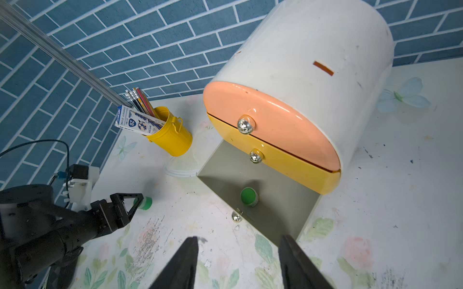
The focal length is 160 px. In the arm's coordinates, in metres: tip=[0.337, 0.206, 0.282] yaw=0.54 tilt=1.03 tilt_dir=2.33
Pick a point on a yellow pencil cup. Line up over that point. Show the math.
Yellow pencil cup: pixel (172, 137)
Spot straight below the gripper: (281, 249)
Offset right in the picture ≈ -0.251 m
Offset up in the picture ≈ 0.247 m
Picture right, in the arm's axes = (cos(yaw), sin(yaw)) = (cos(0.54), sin(0.54)) = (0.858, 0.514)
Picture up, in the arm's axes = (-sin(yaw), cos(yaw)) = (-0.514, 0.858)
Move = offset right · picture right + offset up · picture up = -0.251 · (0.858, 0.514) + 0.247 · (-0.514, 0.858) = (-0.342, 0.083) m
New position = tip + move = (0.337, 0.206) + (-0.342, 0.083) = (-0.005, 0.289) m
Distance to move = √((-0.342)² + 0.083²) = 0.352 m
Lined up already (within 0.02 m)? 0.352 ≥ 0.02, so no
